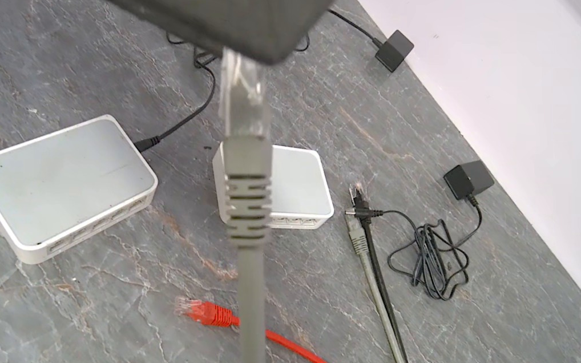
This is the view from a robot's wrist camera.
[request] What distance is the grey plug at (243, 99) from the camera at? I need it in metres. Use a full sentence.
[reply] The grey plug at (243, 99) lies at roughly 0.080 metres from the camera.
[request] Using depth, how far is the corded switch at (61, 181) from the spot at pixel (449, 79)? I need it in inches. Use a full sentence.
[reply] The straight-line distance between the corded switch at (61, 181) and the spot at pixel (449, 79) is 21.5 inches.
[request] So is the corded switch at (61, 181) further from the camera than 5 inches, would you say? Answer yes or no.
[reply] Yes.
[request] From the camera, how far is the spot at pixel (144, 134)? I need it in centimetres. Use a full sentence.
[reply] The spot at pixel (144, 134) has a depth from the camera of 32.6 centimetres.
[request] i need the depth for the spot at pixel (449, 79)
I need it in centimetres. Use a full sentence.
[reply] Relative to the camera, the spot at pixel (449, 79) sits at a depth of 61.5 centimetres.
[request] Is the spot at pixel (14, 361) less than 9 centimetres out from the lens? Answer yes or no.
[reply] No.
